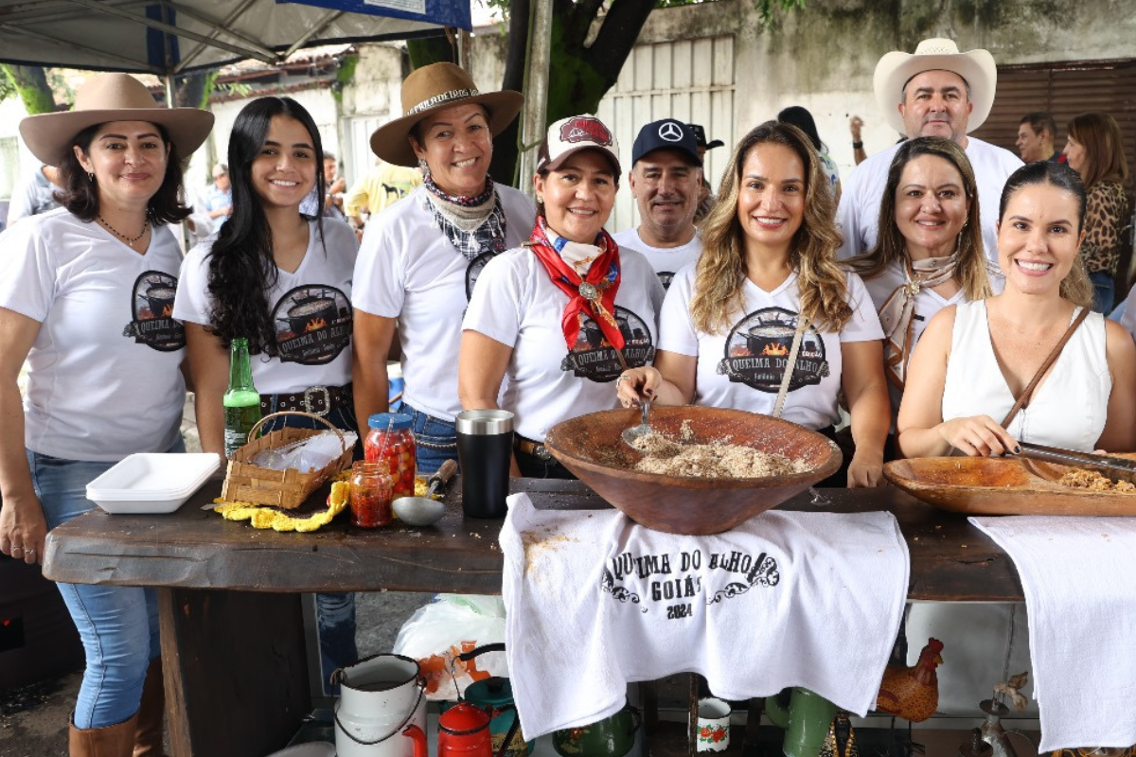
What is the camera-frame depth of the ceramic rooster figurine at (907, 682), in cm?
228.1
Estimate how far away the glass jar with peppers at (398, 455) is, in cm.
218.2
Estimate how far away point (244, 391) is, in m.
2.457
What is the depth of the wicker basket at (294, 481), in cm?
217.2
